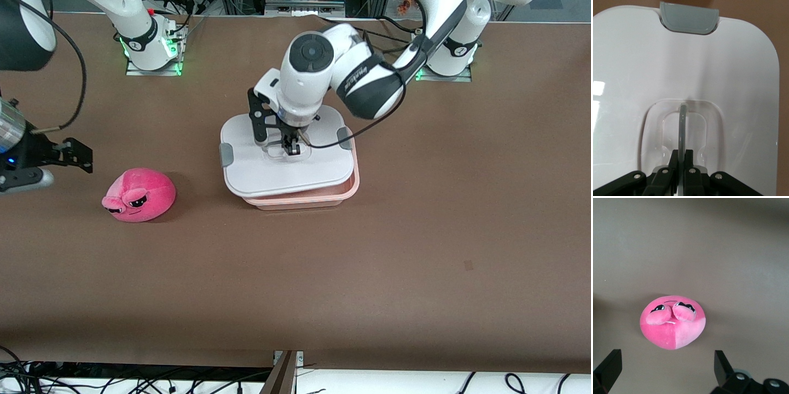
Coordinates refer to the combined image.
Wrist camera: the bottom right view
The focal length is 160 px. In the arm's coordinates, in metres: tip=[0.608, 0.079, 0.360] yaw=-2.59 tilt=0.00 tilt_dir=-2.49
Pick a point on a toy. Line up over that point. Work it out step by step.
Toy: pixel (673, 323)
Where the gripper would land: (674, 313)
Offset right in the picture ≈ -0.003 m
Offset up in the picture ≈ -0.028 m
Picture right, in the arm's axes = (cos(yaw), sin(yaw)) = (cos(-2.59), sin(-2.59)) = (-0.852, -0.524)
Picture up, in the arm's axes = (-sin(yaw), cos(yaw)) = (0.524, -0.852)
Move = offset right × picture right + offset up × picture up = -0.003 × (-0.852, -0.524) + (-0.028) × (0.524, -0.852) = (-0.012, 0.025) m
New position = tip + move = (0.608, 0.079) + (-0.012, 0.025) = (0.596, 0.104) m
Length of the move = √((-0.012)² + 0.025²) = 0.028 m
Lined up to begin with (within 0.02 m)? 0.028 ≥ 0.02, so no
